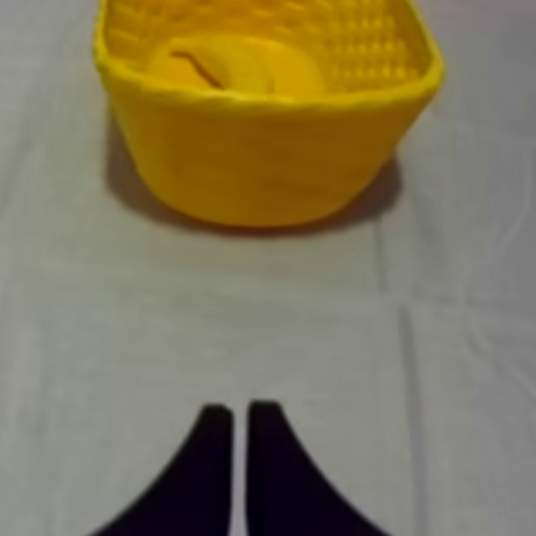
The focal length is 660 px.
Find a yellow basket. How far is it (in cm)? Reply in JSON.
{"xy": [264, 142], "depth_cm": 29.7}
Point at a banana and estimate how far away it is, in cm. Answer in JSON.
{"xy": [237, 63], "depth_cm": 44.6}
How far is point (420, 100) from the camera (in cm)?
30.2
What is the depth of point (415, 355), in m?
0.337
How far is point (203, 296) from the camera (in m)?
0.338
